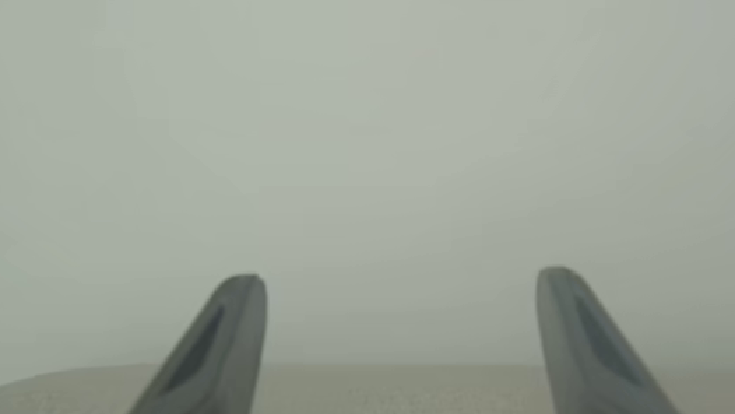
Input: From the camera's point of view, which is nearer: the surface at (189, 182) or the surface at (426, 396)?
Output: surface at (426, 396)
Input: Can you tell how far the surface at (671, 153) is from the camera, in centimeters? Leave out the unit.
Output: 62.4
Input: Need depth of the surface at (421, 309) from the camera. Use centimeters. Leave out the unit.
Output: 69.6
